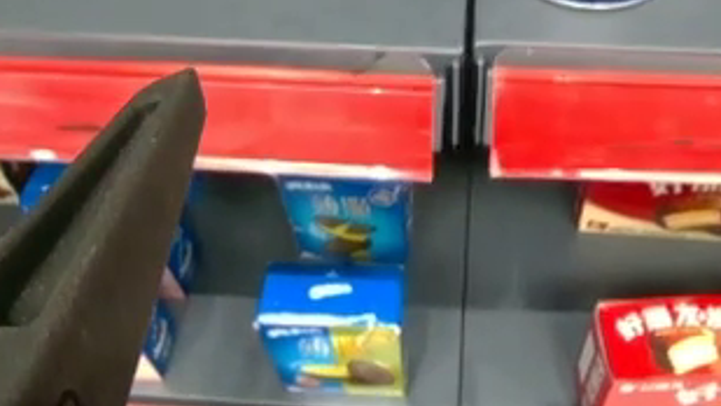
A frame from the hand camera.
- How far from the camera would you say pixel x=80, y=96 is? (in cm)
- Roughly 28.6 cm from the viewpoint.
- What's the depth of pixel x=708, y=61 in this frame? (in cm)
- Its depth is about 25.2 cm.
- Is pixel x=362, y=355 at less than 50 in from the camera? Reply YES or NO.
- YES
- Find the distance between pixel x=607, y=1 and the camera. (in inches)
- That's 10.4 in.
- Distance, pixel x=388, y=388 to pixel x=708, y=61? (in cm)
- Close to 41.0 cm.
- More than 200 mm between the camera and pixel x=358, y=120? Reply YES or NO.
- YES
